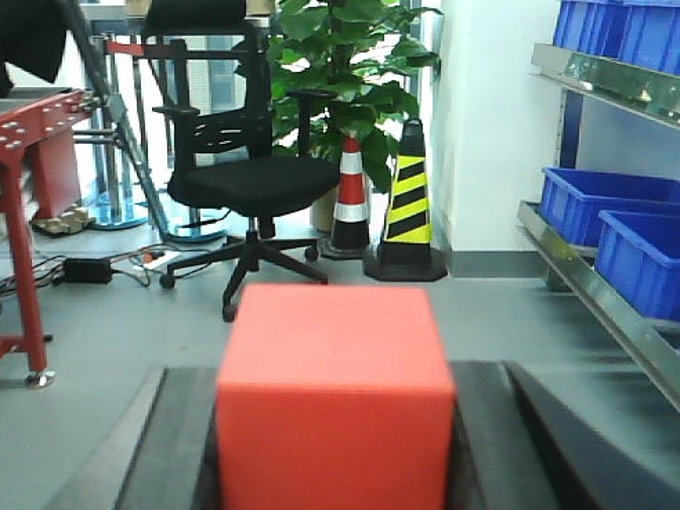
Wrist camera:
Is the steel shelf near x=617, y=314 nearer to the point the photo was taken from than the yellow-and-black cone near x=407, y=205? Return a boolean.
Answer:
true
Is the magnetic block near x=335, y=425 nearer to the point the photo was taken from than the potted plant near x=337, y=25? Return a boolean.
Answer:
true
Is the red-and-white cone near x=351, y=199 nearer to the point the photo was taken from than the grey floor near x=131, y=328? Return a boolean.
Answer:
false
